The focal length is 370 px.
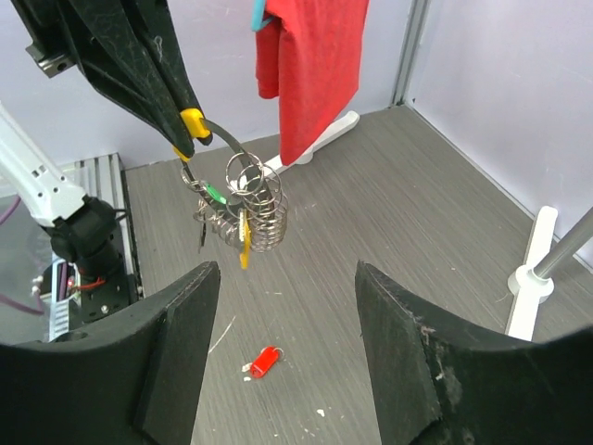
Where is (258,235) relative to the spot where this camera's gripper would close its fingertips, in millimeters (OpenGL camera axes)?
(-18, 13, -67)

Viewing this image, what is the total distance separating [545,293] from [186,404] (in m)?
0.608

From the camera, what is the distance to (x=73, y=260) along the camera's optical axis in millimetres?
515

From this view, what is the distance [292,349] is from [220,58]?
22.91 inches

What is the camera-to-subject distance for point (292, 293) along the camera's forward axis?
0.578 m

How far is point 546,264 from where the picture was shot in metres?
0.527

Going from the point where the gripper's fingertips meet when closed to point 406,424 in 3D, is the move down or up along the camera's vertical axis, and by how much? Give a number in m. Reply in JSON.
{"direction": "down", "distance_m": 0.030}

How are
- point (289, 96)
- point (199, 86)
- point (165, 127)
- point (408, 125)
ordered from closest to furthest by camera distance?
point (165, 127) < point (289, 96) < point (199, 86) < point (408, 125)

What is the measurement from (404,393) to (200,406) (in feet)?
1.483

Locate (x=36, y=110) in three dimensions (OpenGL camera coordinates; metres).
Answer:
(-0.484, 0.220, -0.683)

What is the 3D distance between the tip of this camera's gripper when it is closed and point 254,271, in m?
0.465

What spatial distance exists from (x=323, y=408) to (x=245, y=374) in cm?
11.4

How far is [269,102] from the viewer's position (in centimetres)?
85.3

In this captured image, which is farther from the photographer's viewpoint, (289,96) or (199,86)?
(199,86)

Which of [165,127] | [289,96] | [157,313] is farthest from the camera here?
[289,96]

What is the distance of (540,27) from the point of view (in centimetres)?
59.3

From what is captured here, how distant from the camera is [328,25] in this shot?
0.504 metres

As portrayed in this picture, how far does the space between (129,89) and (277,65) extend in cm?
29.6

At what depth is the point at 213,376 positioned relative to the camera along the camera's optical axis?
1.622 ft

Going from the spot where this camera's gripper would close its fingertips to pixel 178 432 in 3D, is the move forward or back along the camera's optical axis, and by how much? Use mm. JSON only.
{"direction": "back", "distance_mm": 51}

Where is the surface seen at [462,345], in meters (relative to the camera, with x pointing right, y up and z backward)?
(0.030, -0.021, -0.064)

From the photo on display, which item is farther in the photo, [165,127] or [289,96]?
[289,96]

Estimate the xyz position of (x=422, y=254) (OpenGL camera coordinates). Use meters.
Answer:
(0.227, -0.048, -0.627)

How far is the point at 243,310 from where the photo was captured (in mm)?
560

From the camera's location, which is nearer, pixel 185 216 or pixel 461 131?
pixel 185 216

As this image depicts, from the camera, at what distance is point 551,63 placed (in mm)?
592

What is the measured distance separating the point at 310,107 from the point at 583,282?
52.5 centimetres
